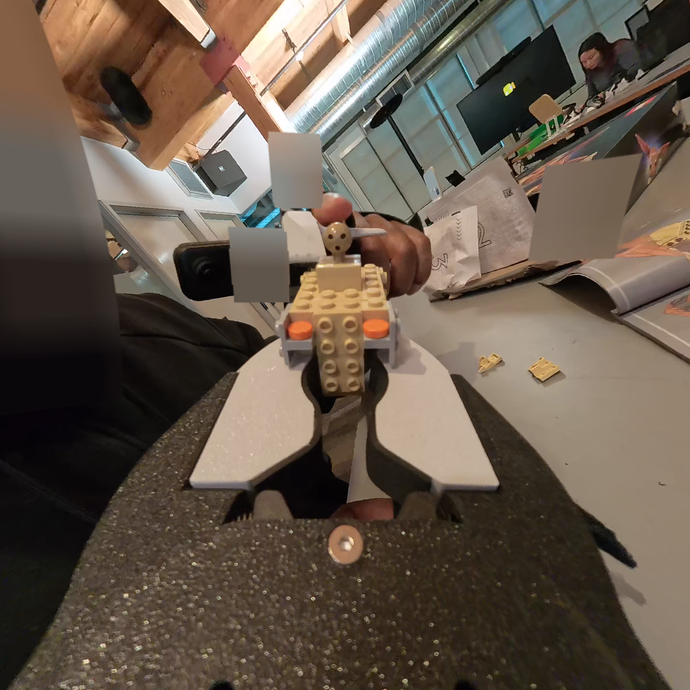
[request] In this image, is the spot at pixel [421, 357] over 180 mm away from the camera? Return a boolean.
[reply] false
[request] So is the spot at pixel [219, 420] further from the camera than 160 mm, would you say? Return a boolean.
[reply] false
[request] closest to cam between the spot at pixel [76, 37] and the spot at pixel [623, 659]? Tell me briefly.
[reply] The spot at pixel [623, 659] is the nearer one.
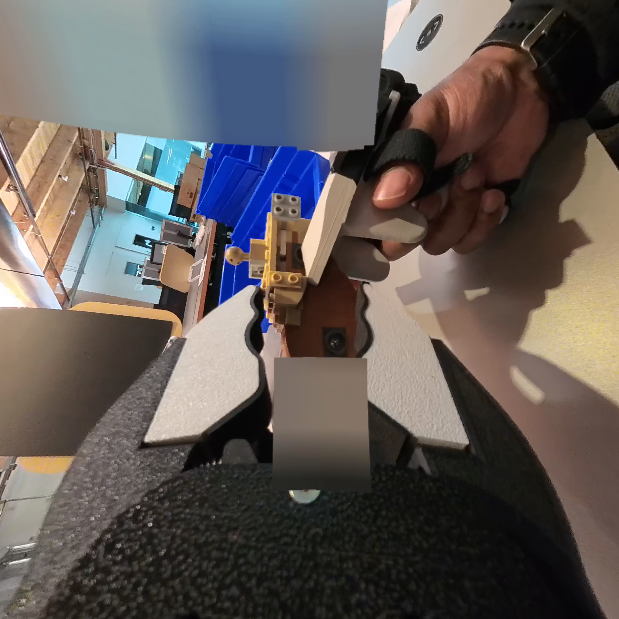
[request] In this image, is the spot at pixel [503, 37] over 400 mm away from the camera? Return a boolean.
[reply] false
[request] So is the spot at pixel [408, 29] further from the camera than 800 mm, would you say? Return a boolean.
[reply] false
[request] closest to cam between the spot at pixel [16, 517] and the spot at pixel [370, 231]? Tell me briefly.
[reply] The spot at pixel [370, 231] is the nearer one.
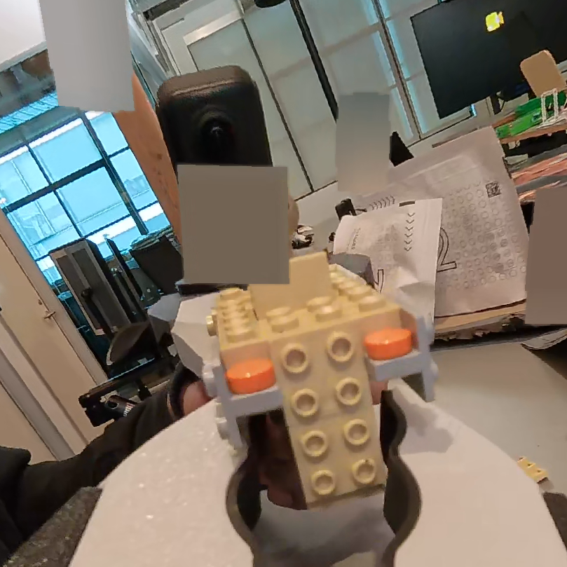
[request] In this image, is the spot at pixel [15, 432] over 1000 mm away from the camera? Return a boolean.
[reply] true
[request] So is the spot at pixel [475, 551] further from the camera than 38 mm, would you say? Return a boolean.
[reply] true
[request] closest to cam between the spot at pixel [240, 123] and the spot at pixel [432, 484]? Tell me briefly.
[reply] The spot at pixel [432, 484] is the nearer one.
